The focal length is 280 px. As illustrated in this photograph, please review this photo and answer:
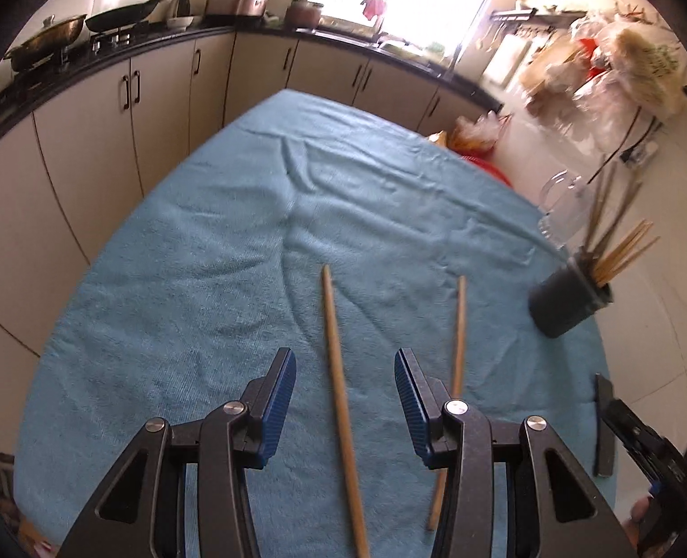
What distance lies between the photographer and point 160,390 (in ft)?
0.421

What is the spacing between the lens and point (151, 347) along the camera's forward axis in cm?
14.0

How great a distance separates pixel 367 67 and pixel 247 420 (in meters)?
1.472

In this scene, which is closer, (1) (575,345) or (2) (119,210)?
(1) (575,345)

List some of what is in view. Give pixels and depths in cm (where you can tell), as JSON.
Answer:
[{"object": "glass mug", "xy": [561, 210]}, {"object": "long chopstick", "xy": [342, 402], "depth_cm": 16.0}, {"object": "dark holder", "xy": [568, 306], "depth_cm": 23.9}, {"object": "blue cloth", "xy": [205, 263], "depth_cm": 18.9}]

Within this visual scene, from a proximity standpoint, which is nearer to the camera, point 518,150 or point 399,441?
point 399,441

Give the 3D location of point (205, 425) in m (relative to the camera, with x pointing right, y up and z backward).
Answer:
(-0.041, -0.044, -0.066)

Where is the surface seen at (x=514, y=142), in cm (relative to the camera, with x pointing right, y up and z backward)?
(74.0, 59.6, -91.6)

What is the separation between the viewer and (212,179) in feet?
0.792

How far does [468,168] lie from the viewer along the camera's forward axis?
484 millimetres

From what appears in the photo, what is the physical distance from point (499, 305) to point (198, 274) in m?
0.298

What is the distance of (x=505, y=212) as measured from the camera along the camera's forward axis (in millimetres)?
427

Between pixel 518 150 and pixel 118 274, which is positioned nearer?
pixel 118 274

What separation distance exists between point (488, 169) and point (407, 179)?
2.304ft

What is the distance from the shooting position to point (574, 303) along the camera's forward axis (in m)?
0.232

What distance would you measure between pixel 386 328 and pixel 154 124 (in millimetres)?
1171

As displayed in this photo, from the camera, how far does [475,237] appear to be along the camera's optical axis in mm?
335

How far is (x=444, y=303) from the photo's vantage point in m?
0.245
